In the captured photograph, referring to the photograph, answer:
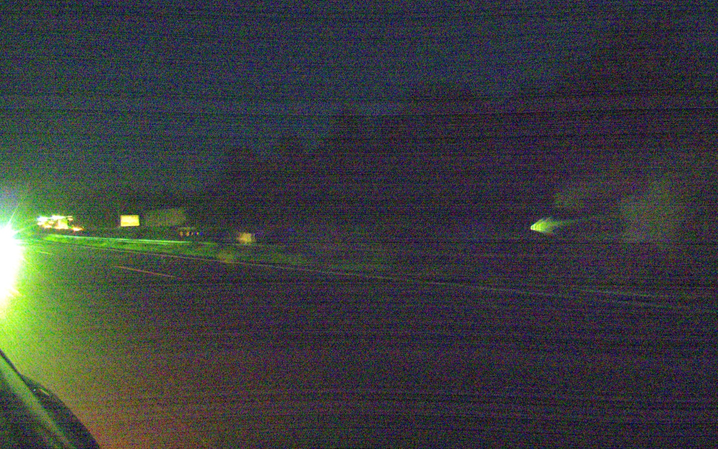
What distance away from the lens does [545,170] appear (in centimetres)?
3065

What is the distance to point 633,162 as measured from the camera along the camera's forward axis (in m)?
27.7

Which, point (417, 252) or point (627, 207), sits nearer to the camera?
point (417, 252)

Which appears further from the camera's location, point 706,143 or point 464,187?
point 464,187

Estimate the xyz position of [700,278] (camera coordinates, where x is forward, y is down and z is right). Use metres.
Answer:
(7.93, 1.14, 7.38)

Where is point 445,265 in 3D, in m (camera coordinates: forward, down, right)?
(11.71, 1.28, 2.90)

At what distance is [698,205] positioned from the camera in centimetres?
2540

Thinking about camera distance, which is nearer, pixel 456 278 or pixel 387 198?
pixel 456 278

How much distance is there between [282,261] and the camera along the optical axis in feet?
54.8

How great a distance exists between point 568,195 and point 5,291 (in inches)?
1351

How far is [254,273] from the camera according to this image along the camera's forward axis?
1241 centimetres

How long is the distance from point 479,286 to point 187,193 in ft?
246

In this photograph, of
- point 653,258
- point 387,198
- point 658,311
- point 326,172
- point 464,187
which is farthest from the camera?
point 326,172

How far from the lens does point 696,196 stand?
26449 millimetres

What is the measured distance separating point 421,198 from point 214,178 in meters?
44.1

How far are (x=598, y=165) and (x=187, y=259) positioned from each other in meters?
29.5

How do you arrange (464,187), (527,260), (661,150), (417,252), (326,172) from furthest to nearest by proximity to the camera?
(326,172)
(464,187)
(661,150)
(417,252)
(527,260)

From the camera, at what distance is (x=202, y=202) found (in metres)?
72.1

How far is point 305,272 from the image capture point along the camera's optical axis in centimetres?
1270

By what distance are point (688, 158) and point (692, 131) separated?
1.78 metres

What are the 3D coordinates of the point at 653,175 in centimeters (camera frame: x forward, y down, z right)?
(2739, -342, 2207)

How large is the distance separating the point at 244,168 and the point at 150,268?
57.9 m

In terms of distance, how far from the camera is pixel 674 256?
343 inches
